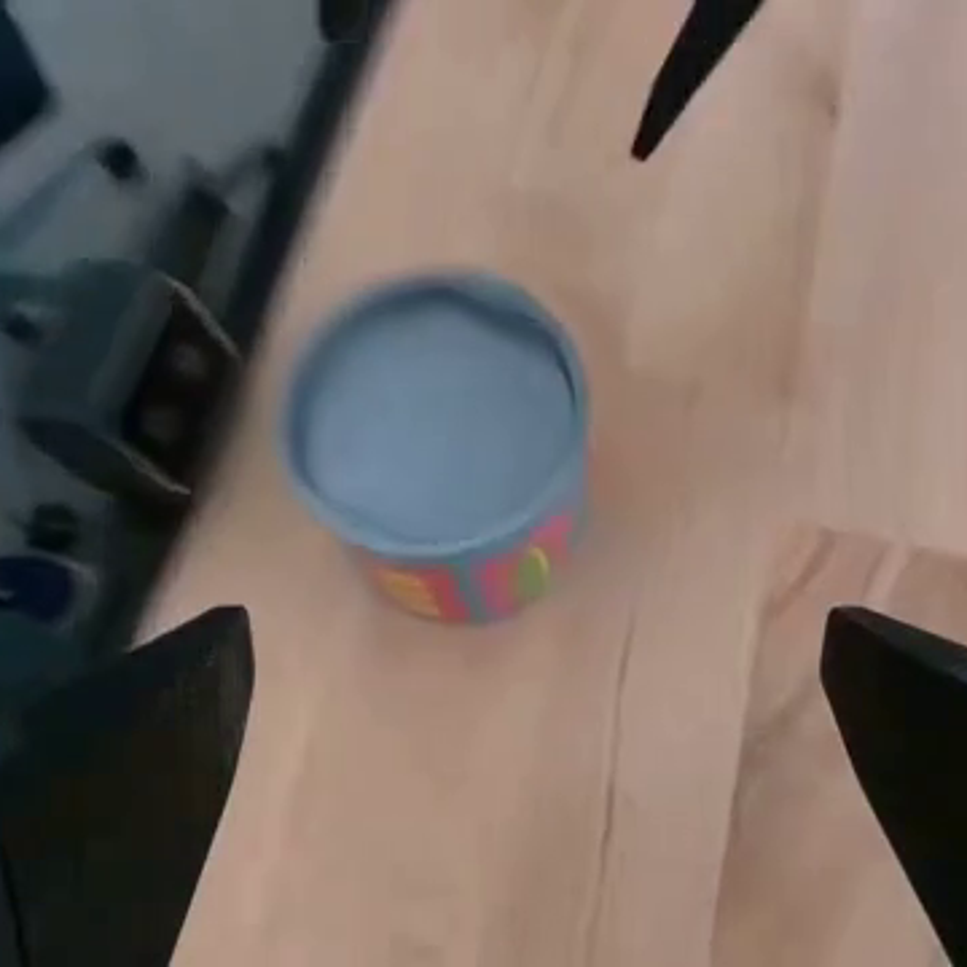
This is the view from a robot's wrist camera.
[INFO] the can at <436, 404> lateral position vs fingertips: 0.7 in to the left
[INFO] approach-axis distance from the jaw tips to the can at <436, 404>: 3.3 in
